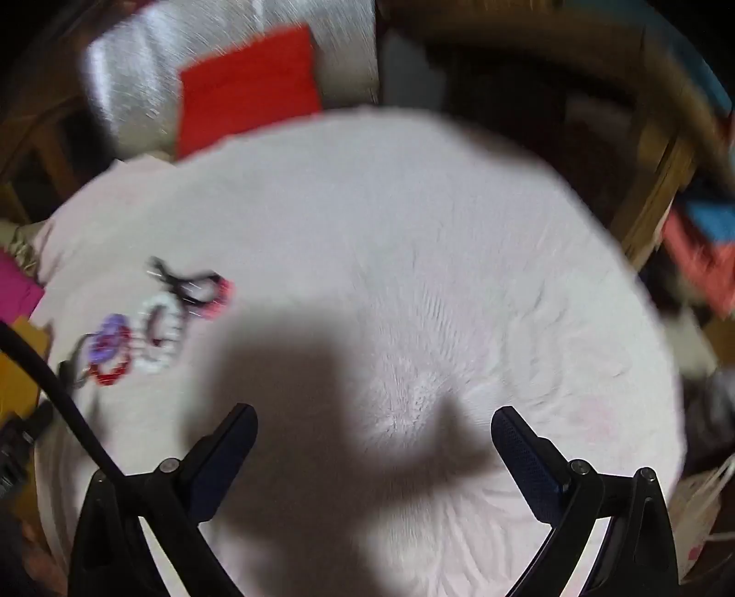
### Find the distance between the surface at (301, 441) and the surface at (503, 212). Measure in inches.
10 inches.

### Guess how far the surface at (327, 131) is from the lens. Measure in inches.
16 inches.

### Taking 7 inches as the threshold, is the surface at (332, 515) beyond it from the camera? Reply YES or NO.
NO.

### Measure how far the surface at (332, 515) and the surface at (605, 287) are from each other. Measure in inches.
11 inches.

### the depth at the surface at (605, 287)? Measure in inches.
8 inches.

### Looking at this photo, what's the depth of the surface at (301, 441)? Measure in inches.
5 inches.

